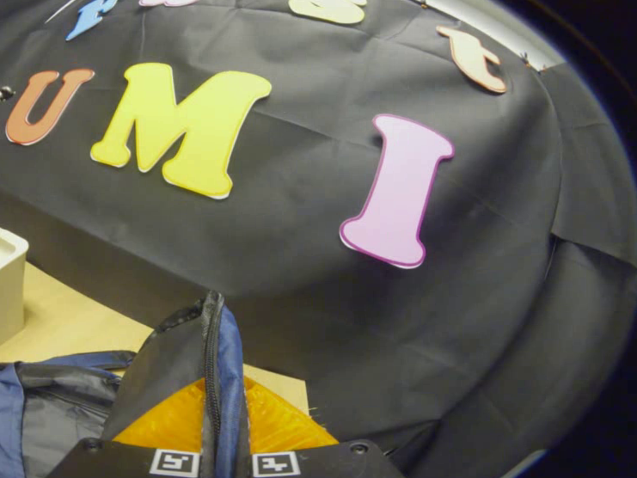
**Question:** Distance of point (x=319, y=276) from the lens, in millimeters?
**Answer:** 500 millimeters.

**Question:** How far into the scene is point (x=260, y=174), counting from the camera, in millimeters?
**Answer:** 489 millimeters.

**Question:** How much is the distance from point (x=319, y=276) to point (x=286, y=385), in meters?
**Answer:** 0.300 meters.

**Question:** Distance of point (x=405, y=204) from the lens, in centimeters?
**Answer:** 48.0 centimeters.

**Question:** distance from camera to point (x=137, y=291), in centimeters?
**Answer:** 48.6 centimeters.

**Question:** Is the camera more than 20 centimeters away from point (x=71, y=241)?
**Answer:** Yes.

